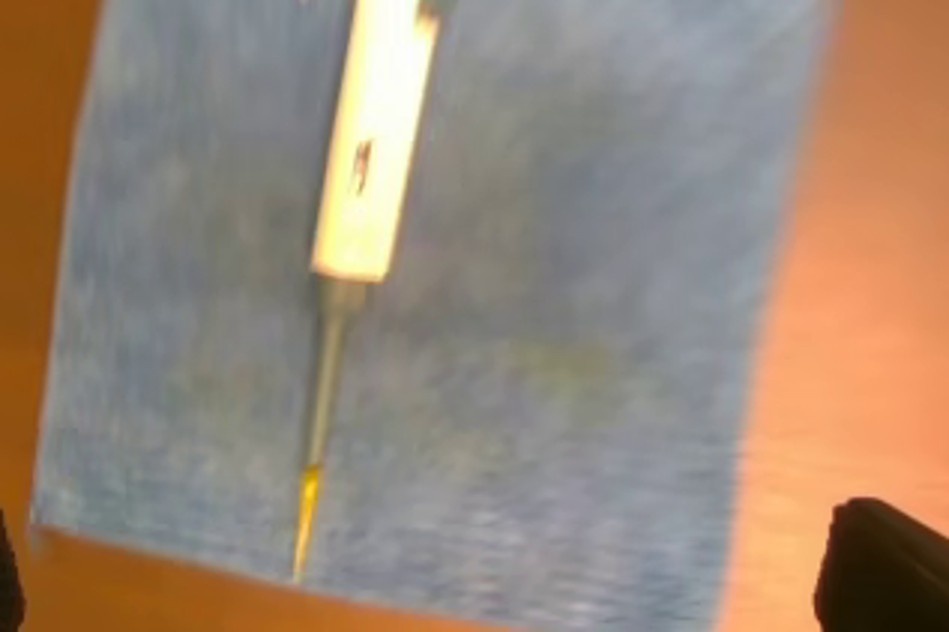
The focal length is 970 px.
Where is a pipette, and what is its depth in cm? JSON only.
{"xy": [375, 139], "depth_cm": 37.5}
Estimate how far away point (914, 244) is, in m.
0.370
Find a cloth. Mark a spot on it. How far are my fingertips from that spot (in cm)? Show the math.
Where the fingertips would meet: at (393, 563), depth ~ 9.6 cm
Cloth: at (621, 262), depth ~ 38.0 cm
Ahead = object depth - fingertip depth = 38.0 - 9.6 = 28.4 cm
Right of the fingertips ~ 9.0 cm
Down from the fingertips ~ -1.3 cm
Distance = sqrt(ahead**2 + right**2 + down**2) = sqrt(28.4**2 + 9.0**2 + (-1.3)**2) = 29.8 cm
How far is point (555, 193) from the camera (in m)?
0.382
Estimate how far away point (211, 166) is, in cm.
39.8
